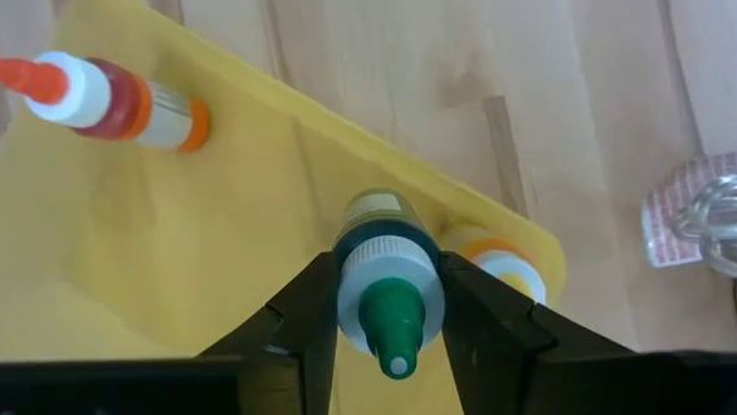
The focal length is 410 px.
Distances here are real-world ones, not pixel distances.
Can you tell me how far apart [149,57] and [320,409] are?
0.808ft

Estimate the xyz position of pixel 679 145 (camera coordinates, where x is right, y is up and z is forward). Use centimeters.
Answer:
(16.8, 3.4, 22.5)

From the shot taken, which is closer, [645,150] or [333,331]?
[333,331]

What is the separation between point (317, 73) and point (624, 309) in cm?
22.0

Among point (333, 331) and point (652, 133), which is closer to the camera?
point (333, 331)

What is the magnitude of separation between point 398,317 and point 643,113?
0.702ft

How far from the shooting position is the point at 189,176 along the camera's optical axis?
250 mm

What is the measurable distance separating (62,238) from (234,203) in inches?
4.75

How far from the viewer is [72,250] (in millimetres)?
259

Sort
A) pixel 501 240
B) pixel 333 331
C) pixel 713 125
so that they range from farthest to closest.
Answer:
pixel 713 125, pixel 501 240, pixel 333 331

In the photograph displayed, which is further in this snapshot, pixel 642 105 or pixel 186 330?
pixel 186 330

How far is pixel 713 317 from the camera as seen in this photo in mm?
226

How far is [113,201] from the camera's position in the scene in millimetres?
255

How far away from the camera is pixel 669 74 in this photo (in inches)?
8.81

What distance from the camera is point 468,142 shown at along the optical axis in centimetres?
23.5

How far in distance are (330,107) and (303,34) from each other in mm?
46

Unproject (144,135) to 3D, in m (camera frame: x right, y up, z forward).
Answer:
(-0.109, 0.035, 0.193)

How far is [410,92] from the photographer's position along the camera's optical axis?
0.24 meters

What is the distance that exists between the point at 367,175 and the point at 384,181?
10mm

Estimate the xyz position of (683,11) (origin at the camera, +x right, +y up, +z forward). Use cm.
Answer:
(16.9, 10.5, 22.2)

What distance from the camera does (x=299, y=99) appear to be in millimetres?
242

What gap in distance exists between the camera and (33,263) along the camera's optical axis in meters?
0.26

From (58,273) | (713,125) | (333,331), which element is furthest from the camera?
(58,273)
